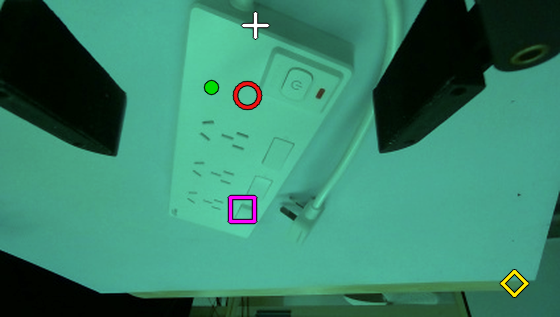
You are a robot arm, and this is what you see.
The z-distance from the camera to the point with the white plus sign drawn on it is one hundred thirty-eight millimetres.
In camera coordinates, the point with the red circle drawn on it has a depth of one hundred sixty-five millimetres.
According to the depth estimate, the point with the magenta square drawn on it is two hundred fifty-two millimetres from the camera.
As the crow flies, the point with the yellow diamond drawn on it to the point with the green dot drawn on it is four hundred seventy millimetres.
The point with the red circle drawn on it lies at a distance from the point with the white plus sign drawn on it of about forty millimetres.
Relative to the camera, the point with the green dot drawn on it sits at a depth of one hundred sixty-four millimetres.
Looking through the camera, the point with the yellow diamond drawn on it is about three hundred eighty-six millimetres away.
